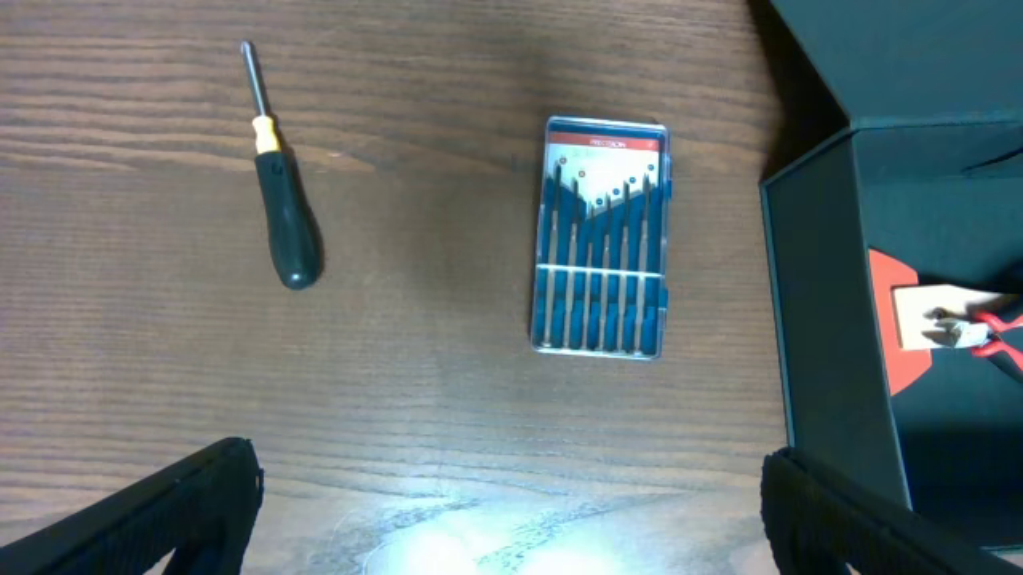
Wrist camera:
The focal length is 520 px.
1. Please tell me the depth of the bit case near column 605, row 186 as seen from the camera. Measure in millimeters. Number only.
296
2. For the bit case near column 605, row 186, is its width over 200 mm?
no
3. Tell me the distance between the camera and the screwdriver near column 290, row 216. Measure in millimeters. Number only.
275
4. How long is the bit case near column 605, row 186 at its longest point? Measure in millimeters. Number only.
134
